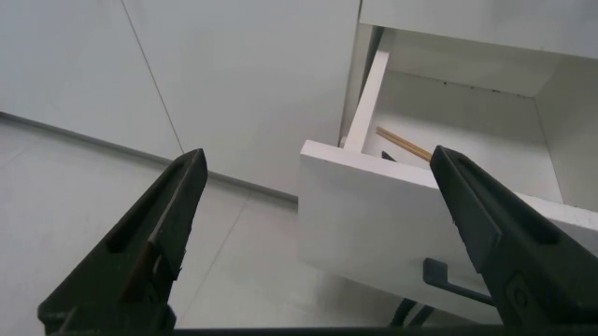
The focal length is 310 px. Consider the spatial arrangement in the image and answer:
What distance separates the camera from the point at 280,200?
2.733ft

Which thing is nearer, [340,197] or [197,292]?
[340,197]

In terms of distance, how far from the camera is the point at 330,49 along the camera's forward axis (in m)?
0.436

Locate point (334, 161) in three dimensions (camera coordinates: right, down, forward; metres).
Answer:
(0.026, -0.009, 0.217)

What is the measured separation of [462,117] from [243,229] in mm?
554

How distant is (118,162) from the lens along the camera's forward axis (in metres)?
0.900

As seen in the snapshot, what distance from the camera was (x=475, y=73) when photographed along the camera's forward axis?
1.926 feet

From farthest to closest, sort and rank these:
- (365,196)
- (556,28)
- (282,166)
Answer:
1. (282,166)
2. (556,28)
3. (365,196)

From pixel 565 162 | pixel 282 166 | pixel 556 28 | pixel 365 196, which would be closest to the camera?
pixel 365 196

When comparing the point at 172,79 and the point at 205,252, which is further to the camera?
the point at 205,252

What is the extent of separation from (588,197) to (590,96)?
146 mm

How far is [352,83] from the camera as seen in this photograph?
466 millimetres

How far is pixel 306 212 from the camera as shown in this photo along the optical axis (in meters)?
0.281

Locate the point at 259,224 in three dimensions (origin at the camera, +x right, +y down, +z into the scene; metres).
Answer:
(-0.100, 0.130, 0.788)

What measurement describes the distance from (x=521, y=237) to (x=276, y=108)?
499mm

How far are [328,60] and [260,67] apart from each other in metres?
0.117

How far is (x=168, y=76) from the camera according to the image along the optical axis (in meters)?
0.569

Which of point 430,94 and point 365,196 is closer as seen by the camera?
point 365,196

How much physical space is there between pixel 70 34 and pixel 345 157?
63.3 centimetres

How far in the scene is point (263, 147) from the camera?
0.640m

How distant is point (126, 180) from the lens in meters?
0.865

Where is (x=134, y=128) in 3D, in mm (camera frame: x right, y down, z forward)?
(-399, -113, 734)

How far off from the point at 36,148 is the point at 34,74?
1.121 ft
